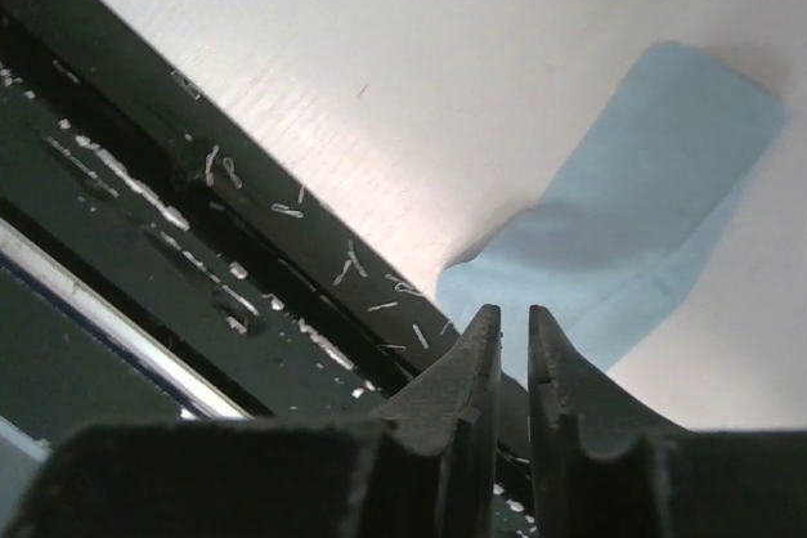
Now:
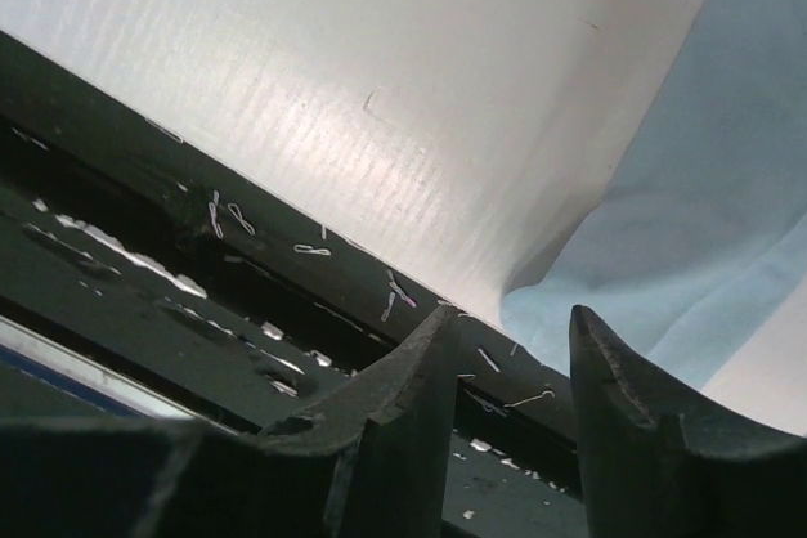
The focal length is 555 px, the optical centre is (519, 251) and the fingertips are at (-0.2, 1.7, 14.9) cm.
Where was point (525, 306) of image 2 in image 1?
[458, 284]
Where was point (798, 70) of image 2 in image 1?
[694, 129]
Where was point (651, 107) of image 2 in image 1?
[583, 138]
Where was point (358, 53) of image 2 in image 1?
[361, 52]
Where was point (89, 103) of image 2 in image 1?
[127, 51]
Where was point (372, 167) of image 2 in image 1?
[355, 145]
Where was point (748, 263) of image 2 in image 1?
[642, 274]
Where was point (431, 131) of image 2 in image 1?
[409, 124]
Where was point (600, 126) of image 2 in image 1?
[541, 146]
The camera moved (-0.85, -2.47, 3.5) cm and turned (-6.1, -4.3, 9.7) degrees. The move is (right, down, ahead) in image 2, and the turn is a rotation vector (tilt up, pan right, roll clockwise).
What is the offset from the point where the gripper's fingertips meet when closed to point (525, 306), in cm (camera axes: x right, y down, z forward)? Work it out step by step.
In image 1: (458, 284)
Lens distortion: small
Corrected for the turn = (458, 284) rotated by (6.1, 4.3, -9.7) degrees = (501, 231)
Disparity in y = 231 - 306 = -75 px
Pixels from centre = 231 - 251 = -20 px
Depth = (focal length * move down - pixels from centre * move ahead) / disparity = (555 * (-2.47) - (-20) * 3.5) / (-75) = (-1370.85 - (-70)) / (-75) = -1300.85 / (-75) = 17.3 cm
Right of the camera = (x - centre x) * depth / focal length = (525 - 519) * 17.3 / 555 = 0.2 cm
Down from the camera = (y - centre y) * depth / focal length = (306 - 251) * 17.3 / 555 = 1.7 cm
From the fingertips = (right, down, depth) - fingertips = (0.2, 1.7, 17.3) - (-0.2, 1.7, 14.9) = (0.4, 0.0, 2.4) cm
Between the fingers? no
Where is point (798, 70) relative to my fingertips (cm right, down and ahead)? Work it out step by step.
In image 1: (694, 129)
Lens distortion: small
Corrected for the turn = (694, 129) rotated by (6.1, 4.3, -9.7) degrees = (718, 28)
Disparity in x = 718 - 798 = -80 px
Pixels from centre = 718 - 519 = 199 px
Depth = (focal length * move right - pixels from centre * move ahead) / disparity = (555 * (-0.85) - 199 * 3.5) / (-80) = (-471.75 - 696.5) / (-80) = -1168.25 / (-80) = 14.6 cm
Right of the camera = (x - centre x) * depth / focal length = (798 - 519) * 14.6 / 555 = 7.3 cm
Down from the camera = (y - centre y) * depth / focal length = (70 - 251) * 14.6 / 555 = -4.8 cm
From the fingertips = (right, down, depth) - fingertips = (7.3, -4.8, 14.6) - (-0.2, 1.7, 14.9) = (7.5, -6.5, -0.3) cm
Between the fingers? no
